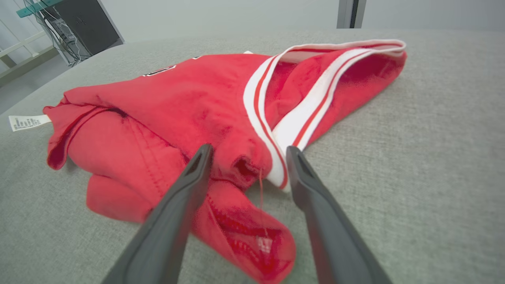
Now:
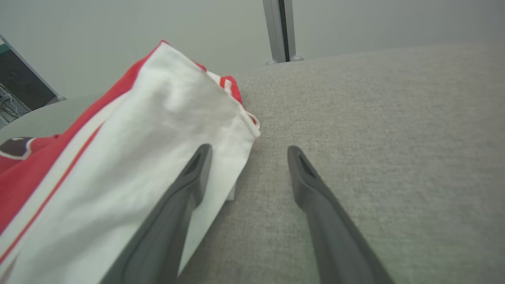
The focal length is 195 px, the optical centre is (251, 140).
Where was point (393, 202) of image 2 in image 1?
[461, 111]
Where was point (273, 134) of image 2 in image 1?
hidden
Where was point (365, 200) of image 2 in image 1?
[442, 108]
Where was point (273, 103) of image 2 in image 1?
hidden
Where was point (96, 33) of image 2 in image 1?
out of view
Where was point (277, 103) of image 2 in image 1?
hidden
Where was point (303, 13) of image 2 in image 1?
out of view
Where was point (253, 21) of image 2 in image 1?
out of view
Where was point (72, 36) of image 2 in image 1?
out of view
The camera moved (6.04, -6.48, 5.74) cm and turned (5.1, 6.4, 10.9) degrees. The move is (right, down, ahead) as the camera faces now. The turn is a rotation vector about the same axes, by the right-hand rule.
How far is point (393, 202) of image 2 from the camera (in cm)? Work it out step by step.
Match in image 1: (461, 111)
Lens distortion: too large to triangulate
Estimated depth ≈ 9.2 cm
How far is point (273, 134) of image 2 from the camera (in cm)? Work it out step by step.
Match in image 1: hidden, so can't triangulate
Estimated depth ≈ 14.6 cm
